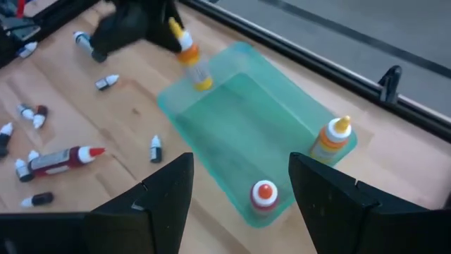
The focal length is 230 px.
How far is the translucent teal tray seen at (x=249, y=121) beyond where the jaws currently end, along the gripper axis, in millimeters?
Around 291 millimeters to go.
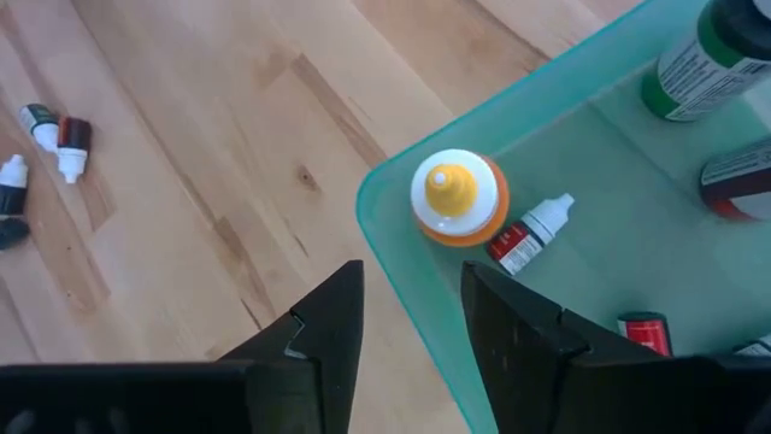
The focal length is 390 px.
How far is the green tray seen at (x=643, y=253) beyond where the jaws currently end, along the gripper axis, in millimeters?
Around 76 millimeters to go.
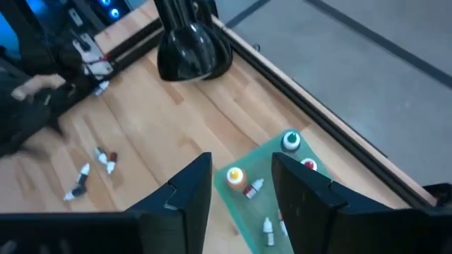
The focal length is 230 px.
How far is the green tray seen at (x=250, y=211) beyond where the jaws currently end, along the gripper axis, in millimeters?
Around 270 millimeters to go.
